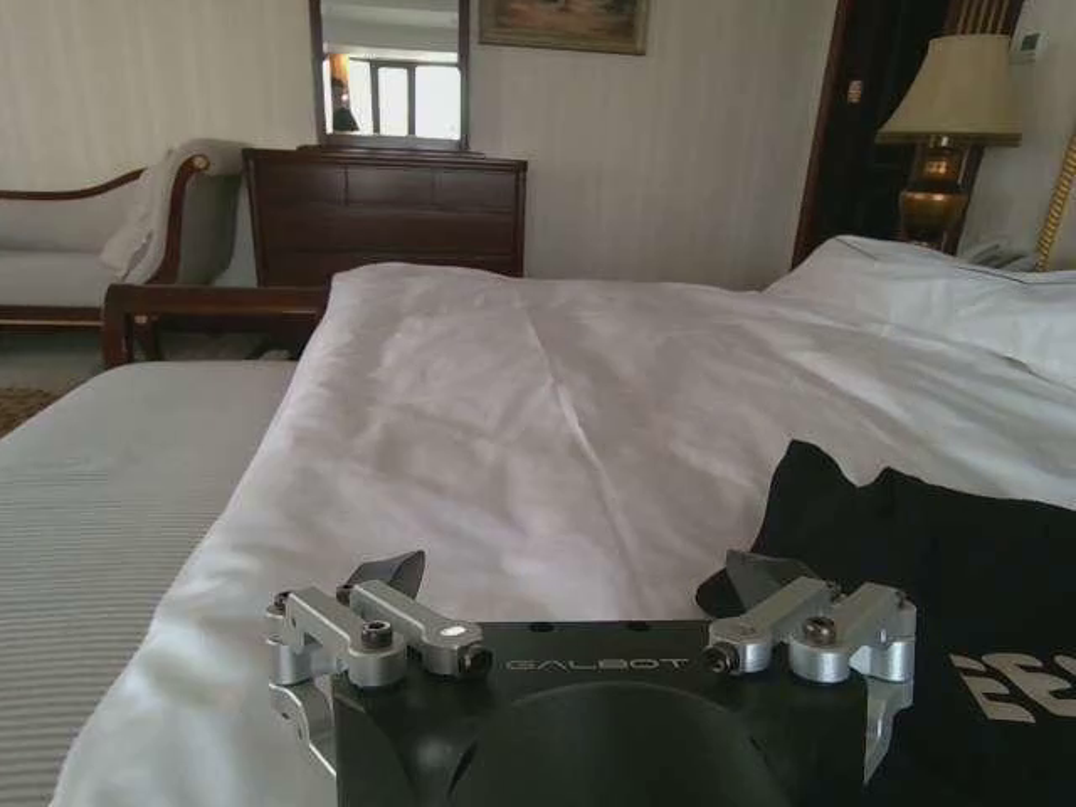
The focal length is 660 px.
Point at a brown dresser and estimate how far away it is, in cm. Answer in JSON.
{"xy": [330, 210], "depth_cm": 274.9}
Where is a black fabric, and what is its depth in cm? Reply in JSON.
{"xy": [984, 564], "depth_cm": 46.5}
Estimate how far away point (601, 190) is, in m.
3.365
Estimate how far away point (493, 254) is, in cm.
292.4
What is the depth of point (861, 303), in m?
1.351
